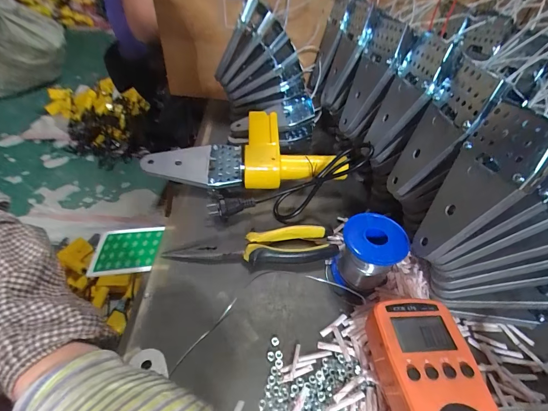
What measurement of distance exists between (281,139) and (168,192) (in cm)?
128.8

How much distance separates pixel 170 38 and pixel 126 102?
5.884ft

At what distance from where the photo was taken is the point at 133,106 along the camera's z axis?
6.896 ft

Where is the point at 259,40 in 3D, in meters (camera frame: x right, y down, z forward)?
(-0.022, -0.243, 0.453)

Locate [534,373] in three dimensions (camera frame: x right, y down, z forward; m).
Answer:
(0.240, 0.155, 0.267)

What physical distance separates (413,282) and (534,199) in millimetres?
140

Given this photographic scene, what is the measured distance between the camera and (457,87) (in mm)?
270

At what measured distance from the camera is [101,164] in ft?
6.062

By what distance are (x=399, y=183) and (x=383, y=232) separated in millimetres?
59

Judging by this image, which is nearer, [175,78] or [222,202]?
[222,202]

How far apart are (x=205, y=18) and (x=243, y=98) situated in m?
0.131

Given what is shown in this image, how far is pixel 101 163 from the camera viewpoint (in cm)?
184.7

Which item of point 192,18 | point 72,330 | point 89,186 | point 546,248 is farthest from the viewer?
point 89,186

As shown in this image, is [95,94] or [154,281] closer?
[154,281]

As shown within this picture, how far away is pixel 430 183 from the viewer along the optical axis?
0.301 m

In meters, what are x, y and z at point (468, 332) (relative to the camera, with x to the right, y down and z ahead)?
(0.194, 0.127, 0.292)

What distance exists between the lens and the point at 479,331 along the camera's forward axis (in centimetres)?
29.4

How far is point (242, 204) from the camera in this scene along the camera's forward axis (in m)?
0.362

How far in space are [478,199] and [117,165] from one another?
1972mm

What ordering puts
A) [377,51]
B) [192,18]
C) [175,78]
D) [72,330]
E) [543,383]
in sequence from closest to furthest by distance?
1. [72,330]
2. [543,383]
3. [377,51]
4. [192,18]
5. [175,78]

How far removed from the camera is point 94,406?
0.159m

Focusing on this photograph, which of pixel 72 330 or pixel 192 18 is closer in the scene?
pixel 72 330

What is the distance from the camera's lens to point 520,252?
0.802ft
